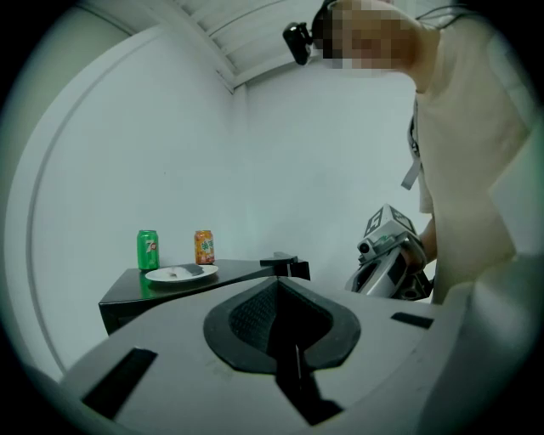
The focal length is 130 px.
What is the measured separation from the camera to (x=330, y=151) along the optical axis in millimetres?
673

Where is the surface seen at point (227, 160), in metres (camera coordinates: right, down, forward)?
(-0.329, -0.389, 0.816)

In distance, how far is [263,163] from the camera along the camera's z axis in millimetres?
809

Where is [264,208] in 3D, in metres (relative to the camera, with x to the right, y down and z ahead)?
(-0.061, -0.047, 0.762)

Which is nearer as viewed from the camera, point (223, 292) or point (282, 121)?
point (223, 292)

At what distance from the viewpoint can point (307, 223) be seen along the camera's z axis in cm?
66.6

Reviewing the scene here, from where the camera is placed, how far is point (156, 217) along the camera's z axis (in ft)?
1.313

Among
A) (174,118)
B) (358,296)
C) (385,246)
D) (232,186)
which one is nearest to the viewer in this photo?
(358,296)

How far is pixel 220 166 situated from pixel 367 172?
86.5 cm

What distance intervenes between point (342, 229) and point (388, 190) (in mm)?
330

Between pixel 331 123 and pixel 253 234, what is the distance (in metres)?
0.875

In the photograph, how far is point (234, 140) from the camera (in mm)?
886

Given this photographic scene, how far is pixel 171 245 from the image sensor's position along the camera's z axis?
0.439 metres

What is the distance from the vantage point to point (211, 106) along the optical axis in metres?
0.694

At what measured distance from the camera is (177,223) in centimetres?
48.0

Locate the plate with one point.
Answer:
[182,272]

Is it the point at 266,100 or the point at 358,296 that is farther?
the point at 266,100

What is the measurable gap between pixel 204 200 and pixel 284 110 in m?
0.892
